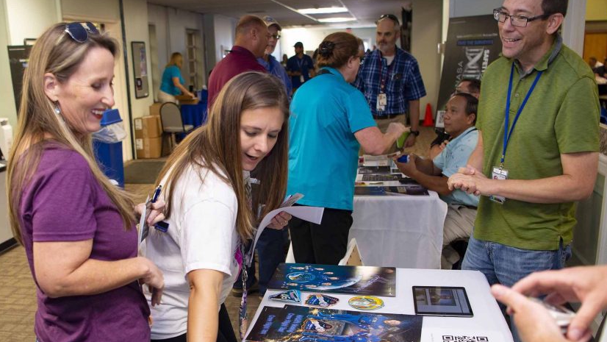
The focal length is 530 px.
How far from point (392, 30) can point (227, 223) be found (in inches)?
158

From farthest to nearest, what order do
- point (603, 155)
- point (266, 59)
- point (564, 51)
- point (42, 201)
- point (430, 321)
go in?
point (266, 59), point (603, 155), point (564, 51), point (430, 321), point (42, 201)

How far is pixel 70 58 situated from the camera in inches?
47.3

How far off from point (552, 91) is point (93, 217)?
140 cm

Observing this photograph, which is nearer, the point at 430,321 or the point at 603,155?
the point at 430,321

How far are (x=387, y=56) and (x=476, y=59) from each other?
0.92 meters

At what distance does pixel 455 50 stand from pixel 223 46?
1093 centimetres

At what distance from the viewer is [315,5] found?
12.0 m

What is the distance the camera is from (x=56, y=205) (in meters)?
1.08

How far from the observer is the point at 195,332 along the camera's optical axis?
3.57 ft

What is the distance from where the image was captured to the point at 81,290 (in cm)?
113

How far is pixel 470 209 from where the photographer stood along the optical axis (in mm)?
3200

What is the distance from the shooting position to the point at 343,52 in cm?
263

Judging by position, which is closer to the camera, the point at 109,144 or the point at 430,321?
the point at 430,321

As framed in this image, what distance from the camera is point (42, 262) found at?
43.2 inches

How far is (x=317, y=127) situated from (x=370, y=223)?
86 centimetres

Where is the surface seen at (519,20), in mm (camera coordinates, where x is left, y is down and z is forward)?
(-699, -486, 1694)

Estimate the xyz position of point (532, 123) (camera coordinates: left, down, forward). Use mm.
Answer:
(-753, -155, 1712)

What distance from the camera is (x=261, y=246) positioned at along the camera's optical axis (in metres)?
3.25

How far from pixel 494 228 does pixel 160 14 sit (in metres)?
10.4

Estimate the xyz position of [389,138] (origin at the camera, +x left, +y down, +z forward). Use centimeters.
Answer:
(-44, -16, 265)

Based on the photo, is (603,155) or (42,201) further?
(603,155)

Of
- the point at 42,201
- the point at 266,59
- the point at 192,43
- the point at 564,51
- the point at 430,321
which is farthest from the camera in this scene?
the point at 192,43
